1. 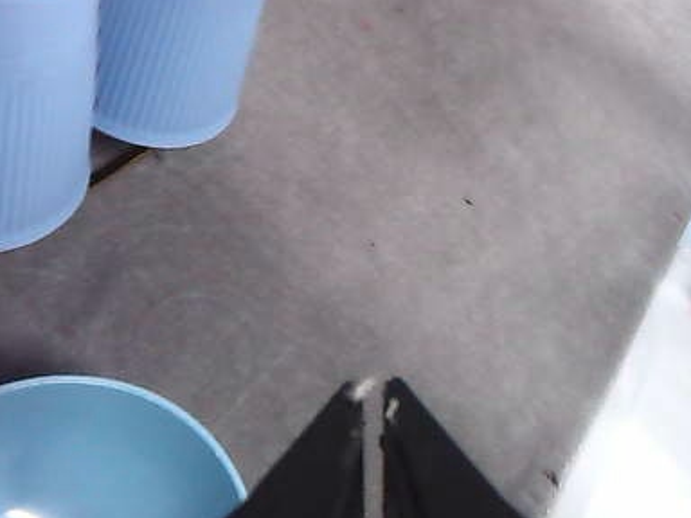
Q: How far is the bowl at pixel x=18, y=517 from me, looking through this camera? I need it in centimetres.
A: 29.2 cm.
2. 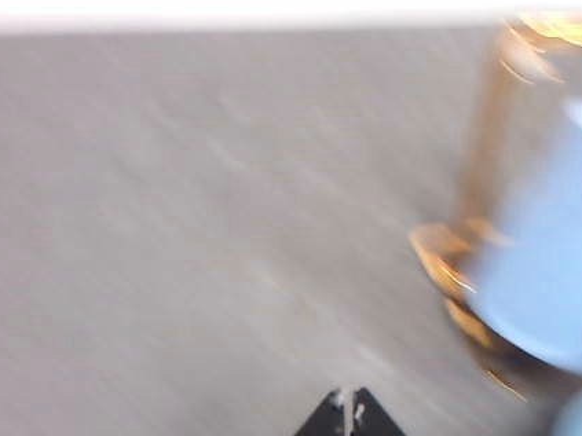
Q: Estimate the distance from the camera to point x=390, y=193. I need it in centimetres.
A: 49.7 cm.
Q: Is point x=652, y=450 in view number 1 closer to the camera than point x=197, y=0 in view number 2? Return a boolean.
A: True
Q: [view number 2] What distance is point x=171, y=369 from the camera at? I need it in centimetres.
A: 35.6 cm.
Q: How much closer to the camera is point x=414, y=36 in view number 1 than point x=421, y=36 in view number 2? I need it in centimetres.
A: 20.7 cm.
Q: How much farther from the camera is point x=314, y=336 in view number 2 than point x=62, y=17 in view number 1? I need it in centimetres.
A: 13.6 cm.
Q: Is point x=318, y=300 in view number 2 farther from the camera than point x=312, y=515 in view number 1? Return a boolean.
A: True
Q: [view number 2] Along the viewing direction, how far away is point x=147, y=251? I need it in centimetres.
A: 43.7 cm.
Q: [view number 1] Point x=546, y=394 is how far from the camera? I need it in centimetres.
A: 43.7 cm.
